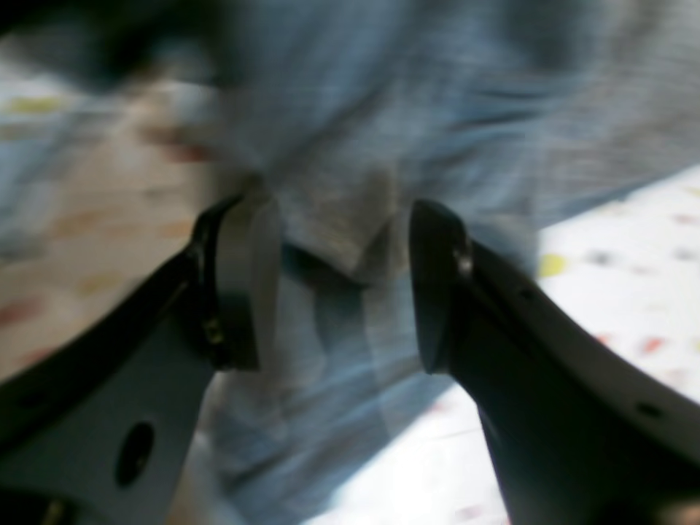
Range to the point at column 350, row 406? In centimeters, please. Roughly 15.5 centimeters.
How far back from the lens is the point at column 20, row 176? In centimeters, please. Roughly 13.9 centimeters.
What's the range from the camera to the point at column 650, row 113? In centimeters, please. Roughly 18.0 centimeters.
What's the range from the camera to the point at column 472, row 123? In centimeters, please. Roughly 15.3 centimeters.
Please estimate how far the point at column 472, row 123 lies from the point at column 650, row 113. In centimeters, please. Roughly 9.1 centimeters.
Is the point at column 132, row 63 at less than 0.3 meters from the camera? Yep.
